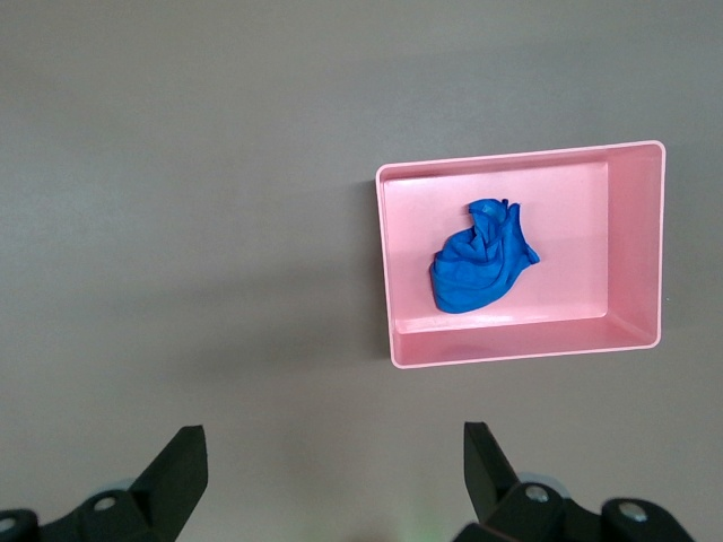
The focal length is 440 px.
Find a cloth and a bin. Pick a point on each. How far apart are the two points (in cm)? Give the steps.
Cloth: at (485, 259), depth ≈ 57.5 cm
Bin: at (496, 343), depth ≈ 56.7 cm
Gap across the image ≈ 11.1 cm
Depth gap = 57.5 - 56.7 = 0.8 cm
Straight-line distance = √(gap across the image² + depth gap²) = √(11.1² + 0.8²) = 11.1 cm
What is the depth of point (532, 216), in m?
0.588
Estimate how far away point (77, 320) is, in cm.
63.0
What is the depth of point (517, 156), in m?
0.481
